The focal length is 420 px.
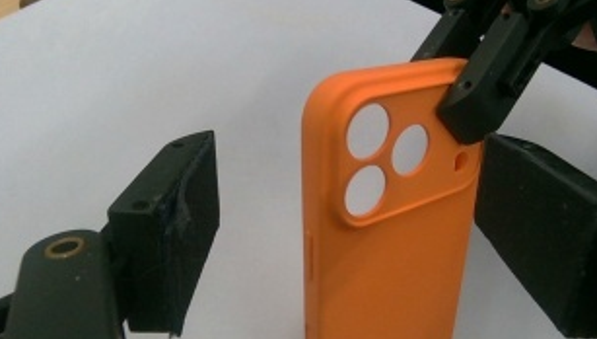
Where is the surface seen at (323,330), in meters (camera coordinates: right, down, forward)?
(0.008, 0.054, 0.143)

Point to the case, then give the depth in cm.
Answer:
[389, 244], 14.3 cm

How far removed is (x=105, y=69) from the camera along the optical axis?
32.3 cm

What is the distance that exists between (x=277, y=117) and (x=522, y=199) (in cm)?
24.9

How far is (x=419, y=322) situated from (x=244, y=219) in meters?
0.136

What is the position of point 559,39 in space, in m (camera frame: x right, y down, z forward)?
(0.084, -0.042, 0.132)

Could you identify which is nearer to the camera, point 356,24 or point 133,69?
point 133,69

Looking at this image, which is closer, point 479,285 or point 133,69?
point 479,285

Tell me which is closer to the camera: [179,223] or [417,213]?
[179,223]

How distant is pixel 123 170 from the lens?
276 millimetres

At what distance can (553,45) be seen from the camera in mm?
132

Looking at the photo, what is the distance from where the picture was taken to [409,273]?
0.507 ft

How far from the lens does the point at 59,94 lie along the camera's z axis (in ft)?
0.986

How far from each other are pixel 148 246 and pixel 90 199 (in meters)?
0.209

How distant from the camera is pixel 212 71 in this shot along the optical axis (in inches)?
13.65

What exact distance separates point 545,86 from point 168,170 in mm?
445

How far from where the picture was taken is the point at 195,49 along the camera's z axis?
14.05 inches

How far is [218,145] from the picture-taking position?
305mm
